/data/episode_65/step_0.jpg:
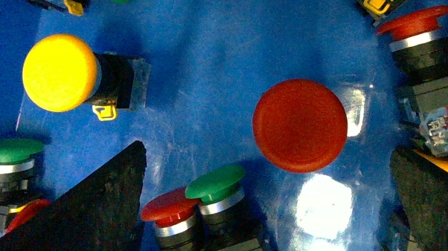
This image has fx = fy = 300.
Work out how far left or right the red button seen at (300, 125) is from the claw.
right by 1.7 centimeters
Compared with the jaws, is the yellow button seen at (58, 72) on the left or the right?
left
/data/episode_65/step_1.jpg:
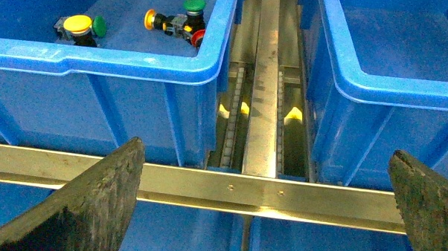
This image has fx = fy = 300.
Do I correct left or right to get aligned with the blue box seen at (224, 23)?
left
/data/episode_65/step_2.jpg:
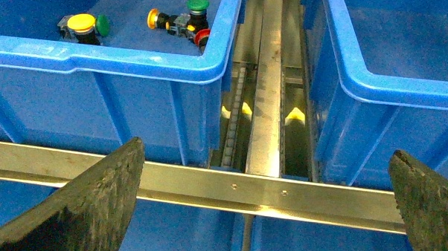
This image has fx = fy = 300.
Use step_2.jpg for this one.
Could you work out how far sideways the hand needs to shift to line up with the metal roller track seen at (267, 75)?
right by 3.5 centimeters
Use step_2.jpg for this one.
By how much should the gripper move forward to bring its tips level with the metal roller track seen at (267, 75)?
~29.7 centimeters
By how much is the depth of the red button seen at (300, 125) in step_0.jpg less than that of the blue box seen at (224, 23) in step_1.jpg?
15.4 centimeters
